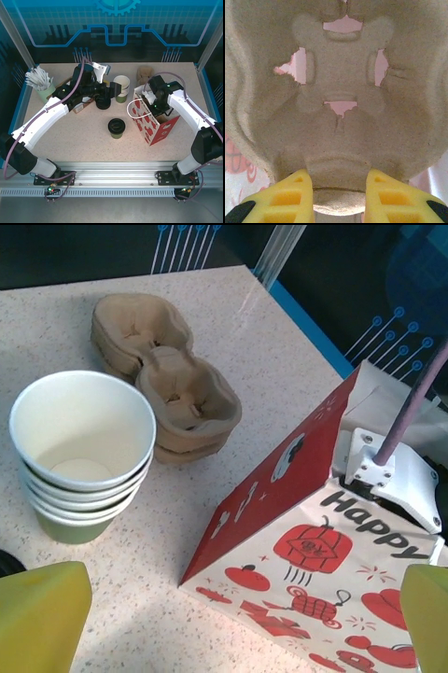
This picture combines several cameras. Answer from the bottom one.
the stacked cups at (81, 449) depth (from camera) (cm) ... 31.8
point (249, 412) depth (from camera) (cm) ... 54.3
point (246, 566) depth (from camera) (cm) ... 27.9
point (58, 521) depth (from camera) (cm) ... 27.1
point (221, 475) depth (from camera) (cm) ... 46.9
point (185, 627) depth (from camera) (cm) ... 36.3
